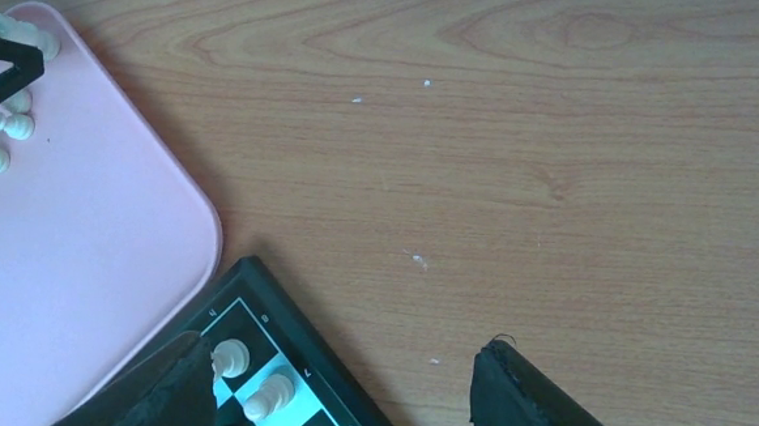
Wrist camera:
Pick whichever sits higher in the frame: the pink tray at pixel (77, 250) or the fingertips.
the pink tray at pixel (77, 250)
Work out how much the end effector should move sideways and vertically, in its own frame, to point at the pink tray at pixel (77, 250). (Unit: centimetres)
left 15.7 centimetres, then down 9.0 centimetres
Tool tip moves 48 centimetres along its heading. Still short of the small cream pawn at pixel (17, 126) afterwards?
no
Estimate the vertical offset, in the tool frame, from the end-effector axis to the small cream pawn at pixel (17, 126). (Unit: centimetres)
down 2.9 centimetres
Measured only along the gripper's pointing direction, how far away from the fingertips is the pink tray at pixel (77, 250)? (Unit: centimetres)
roughly 17.5 centimetres
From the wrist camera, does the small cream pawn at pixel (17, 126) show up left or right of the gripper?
left
